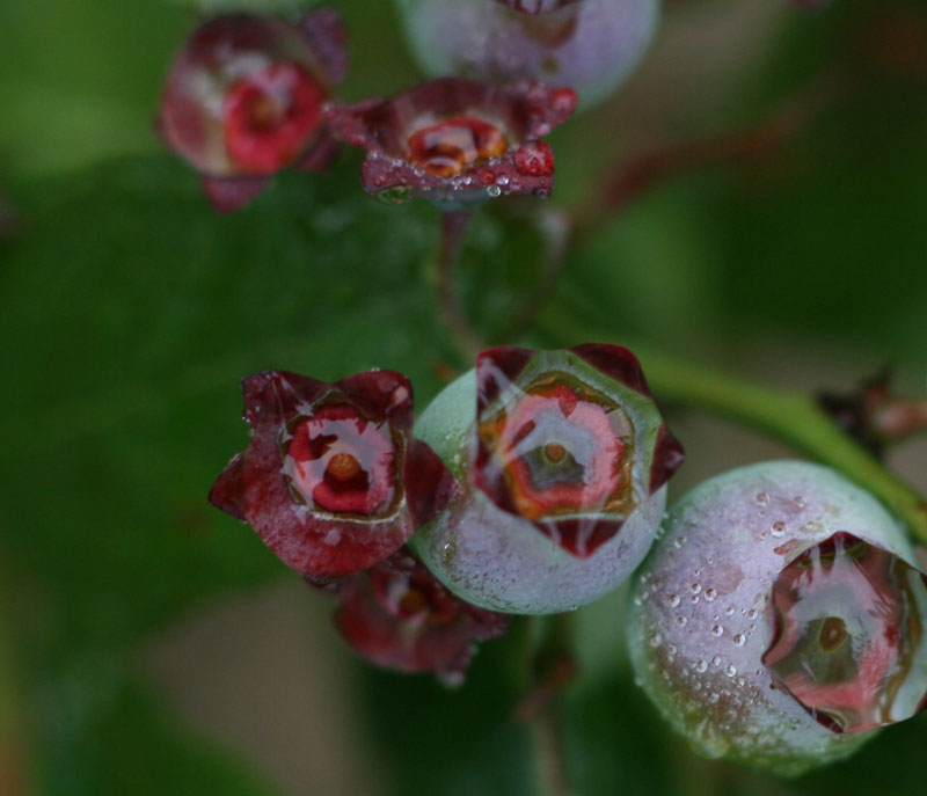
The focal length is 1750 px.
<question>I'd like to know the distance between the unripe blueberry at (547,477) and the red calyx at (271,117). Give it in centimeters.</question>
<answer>It comes to 2.5cm.</answer>
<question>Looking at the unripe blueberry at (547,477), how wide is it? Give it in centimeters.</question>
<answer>Looks like 1.1cm.</answer>
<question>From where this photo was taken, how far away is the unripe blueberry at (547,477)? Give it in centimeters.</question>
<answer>The camera is 6.7cm from the unripe blueberry at (547,477).</answer>
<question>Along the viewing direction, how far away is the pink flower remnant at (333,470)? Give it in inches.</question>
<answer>The camera is 2.7in from the pink flower remnant at (333,470).</answer>
